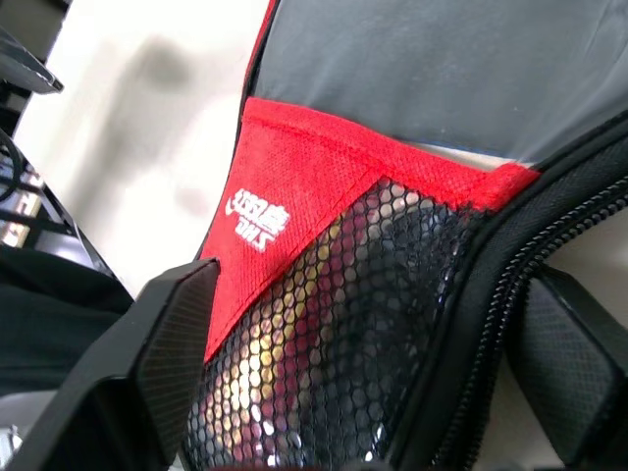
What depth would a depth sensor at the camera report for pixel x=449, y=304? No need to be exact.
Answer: 3 inches.
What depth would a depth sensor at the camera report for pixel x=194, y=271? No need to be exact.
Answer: 3 inches.
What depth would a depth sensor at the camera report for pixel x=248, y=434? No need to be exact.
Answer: 4 inches.
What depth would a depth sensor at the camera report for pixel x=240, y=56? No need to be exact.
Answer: 8 inches.
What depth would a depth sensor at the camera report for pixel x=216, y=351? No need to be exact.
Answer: 5 inches.
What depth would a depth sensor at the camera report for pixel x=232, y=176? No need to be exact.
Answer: 6 inches.
